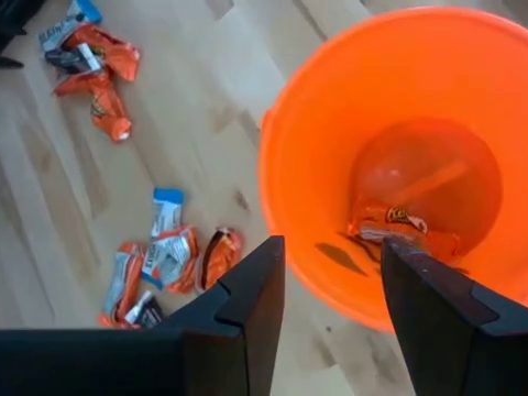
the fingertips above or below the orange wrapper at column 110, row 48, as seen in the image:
Below.
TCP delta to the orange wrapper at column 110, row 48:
Left: 212 millimetres / up: 70 millimetres / forward: 294 millimetres.
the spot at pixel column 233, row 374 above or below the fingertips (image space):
Below.
